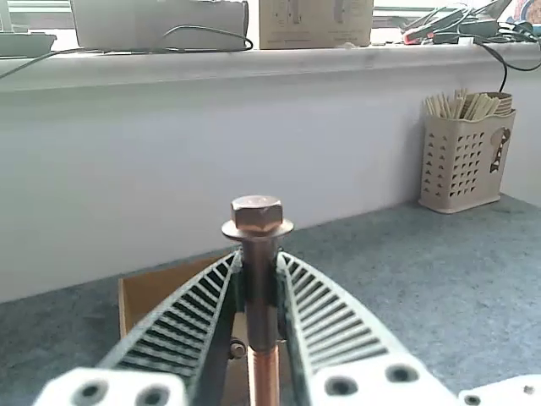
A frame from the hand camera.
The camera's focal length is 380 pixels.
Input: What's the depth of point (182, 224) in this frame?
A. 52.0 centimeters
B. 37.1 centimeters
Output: A
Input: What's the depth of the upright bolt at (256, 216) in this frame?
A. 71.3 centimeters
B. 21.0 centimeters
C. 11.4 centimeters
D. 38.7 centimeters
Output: C
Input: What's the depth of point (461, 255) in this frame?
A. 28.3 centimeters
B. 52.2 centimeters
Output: B
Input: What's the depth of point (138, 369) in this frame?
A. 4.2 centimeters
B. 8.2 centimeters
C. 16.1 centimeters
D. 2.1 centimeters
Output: B
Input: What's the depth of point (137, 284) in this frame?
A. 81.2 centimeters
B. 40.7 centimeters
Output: B
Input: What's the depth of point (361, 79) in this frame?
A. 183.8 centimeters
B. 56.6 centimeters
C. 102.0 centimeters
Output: B
